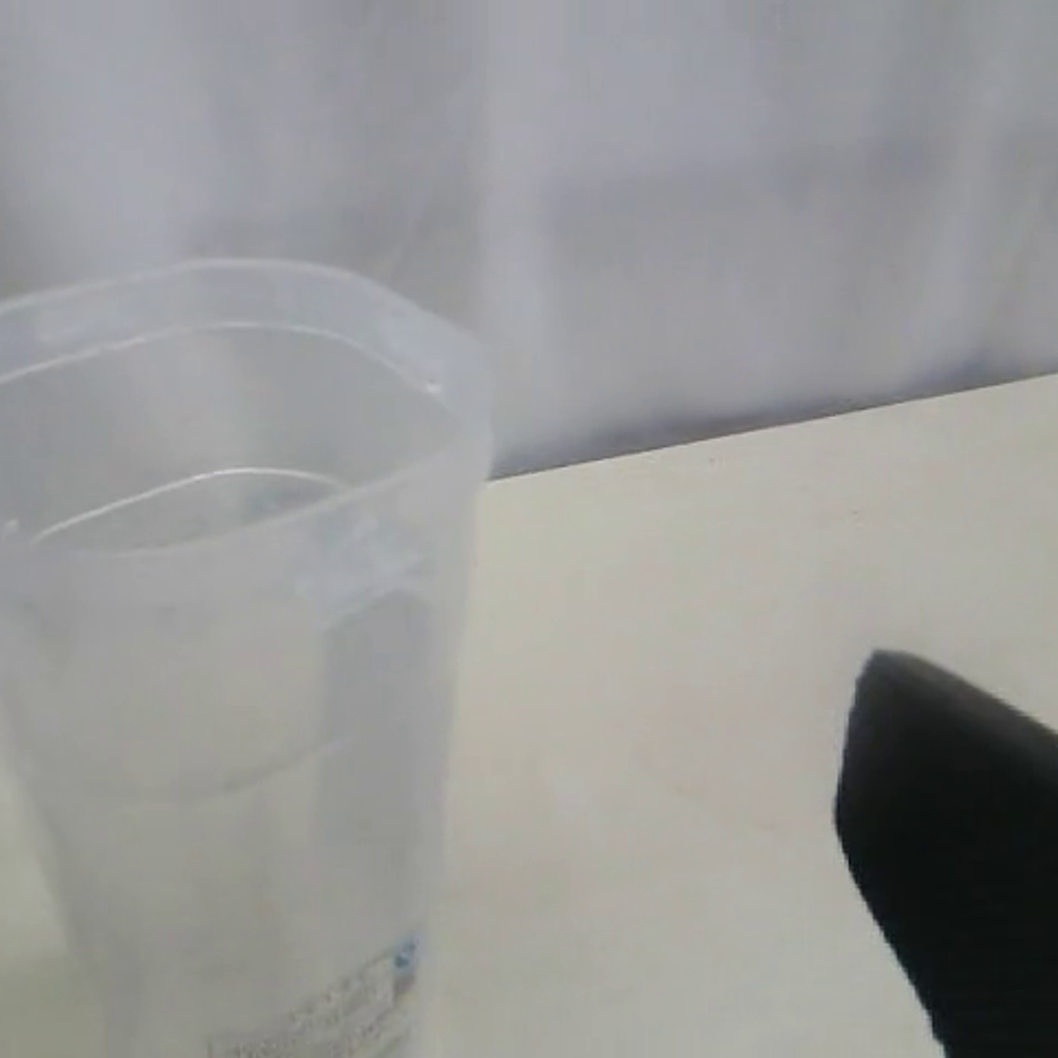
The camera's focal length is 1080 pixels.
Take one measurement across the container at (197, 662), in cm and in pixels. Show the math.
Actual size ~ 12.5 cm
Edges: (102, 1008), (199, 263)
Apparent size = sqrt((199 - 102)**2 + (1008 - 263)**2) = 751 px
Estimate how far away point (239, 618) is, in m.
0.122
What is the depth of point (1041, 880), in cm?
7.7
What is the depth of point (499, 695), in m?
0.333
